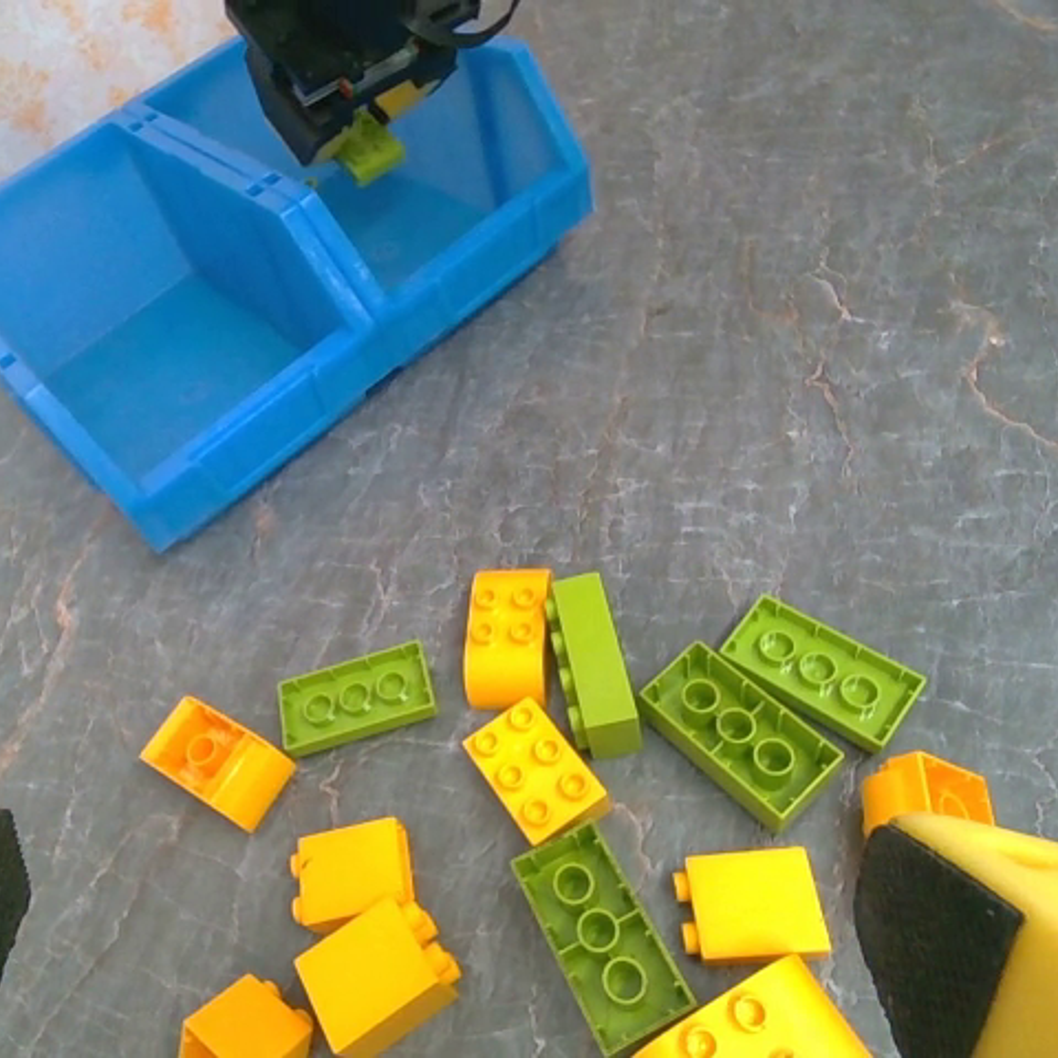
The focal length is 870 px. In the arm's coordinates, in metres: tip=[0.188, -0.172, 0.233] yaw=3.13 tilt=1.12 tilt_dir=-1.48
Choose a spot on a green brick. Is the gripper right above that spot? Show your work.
Green brick: pixel (624, 979)
Spot straight below the gripper: below the picture
Offset right in the picture: about 0.010 m
Offset up in the picture: about 0.024 m
Picture right, in the arm's axes = (cos(yaw), sin(yaw)) = (cos(3.13), sin(3.13)) = (-1.000, 0.012)
Picture up, in the arm's axes = (-sin(yaw), cos(yaw)) = (-0.012, -1.000)
Move = offset right * picture right + offset up * picture up = 0.010 * (-1.000, 0.012) + 0.024 * (-0.012, -1.000) = (-0.010, -0.024) m
New position = tip + move = (0.188, -0.172) + (-0.010, -0.024) = (0.178, -0.196) m
Length of the move = sqrt((-0.010)^2 + (-0.024)^2) = 0.026 m
Lined up (within 0.02 m)? 0.026 >= 0.02, so no
